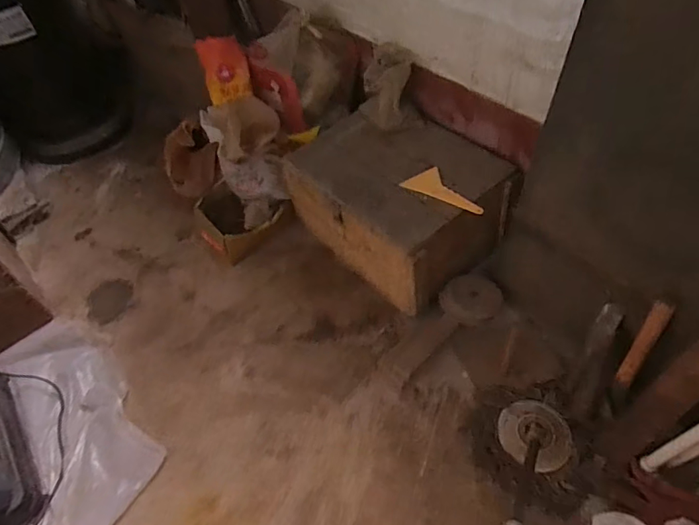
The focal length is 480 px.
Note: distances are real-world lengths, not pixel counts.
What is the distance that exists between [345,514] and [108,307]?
0.922m

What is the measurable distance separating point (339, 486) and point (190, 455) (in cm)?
37.1

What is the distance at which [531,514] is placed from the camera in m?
0.982

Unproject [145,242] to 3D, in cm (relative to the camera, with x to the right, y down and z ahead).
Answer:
(-68.1, -6.7, 160.9)

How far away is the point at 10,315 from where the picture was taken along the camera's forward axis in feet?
4.534

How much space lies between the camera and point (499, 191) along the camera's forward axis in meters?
1.190

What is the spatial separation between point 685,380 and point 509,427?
35.8cm

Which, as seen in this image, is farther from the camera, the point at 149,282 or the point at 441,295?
the point at 149,282

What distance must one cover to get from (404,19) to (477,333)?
837 mm

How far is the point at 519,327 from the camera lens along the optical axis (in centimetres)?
121.7

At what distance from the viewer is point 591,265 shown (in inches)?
41.21

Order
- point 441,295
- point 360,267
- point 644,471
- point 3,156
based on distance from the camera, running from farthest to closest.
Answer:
1. point 3,156
2. point 360,267
3. point 441,295
4. point 644,471

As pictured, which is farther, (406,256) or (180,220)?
(180,220)

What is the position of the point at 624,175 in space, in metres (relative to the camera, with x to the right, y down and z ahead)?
(0.523, -0.166, 0.917)

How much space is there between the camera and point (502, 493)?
100.2cm

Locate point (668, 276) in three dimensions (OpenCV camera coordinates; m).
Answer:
(0.605, 0.026, 0.916)

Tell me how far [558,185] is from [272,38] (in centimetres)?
91.5

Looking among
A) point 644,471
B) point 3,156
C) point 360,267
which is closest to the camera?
point 644,471

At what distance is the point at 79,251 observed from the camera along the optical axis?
1.590m

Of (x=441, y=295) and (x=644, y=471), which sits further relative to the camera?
(x=441, y=295)

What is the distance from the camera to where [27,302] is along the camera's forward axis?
4.567 feet

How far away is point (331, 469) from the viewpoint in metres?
1.101

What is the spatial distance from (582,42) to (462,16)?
36.8 centimetres
